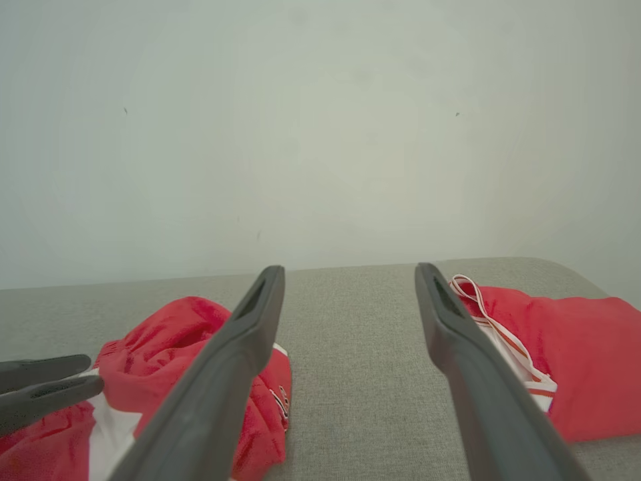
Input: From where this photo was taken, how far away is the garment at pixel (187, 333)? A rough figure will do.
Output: In camera coordinates, the garment at pixel (187, 333) has a depth of 0.28 m.
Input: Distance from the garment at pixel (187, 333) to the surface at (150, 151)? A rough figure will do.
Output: The real-world distance between the surface at (150, 151) and the garment at pixel (187, 333) is approximately 0.47 m.
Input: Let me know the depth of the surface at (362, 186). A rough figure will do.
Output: The surface at (362, 186) is at a depth of 0.62 m.
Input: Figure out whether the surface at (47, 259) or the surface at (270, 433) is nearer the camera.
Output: Between the surface at (47, 259) and the surface at (270, 433), the nearer to the camera turns out to be the surface at (270, 433).
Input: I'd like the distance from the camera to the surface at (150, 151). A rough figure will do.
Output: Seen from the camera, the surface at (150, 151) lies at a depth of 0.64 m.
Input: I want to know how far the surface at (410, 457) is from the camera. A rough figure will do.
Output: The surface at (410, 457) sits 0.20 m from the camera.
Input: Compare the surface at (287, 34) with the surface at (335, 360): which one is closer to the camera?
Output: Of the surface at (287, 34) and the surface at (335, 360), nearest the camera position is the surface at (335, 360).
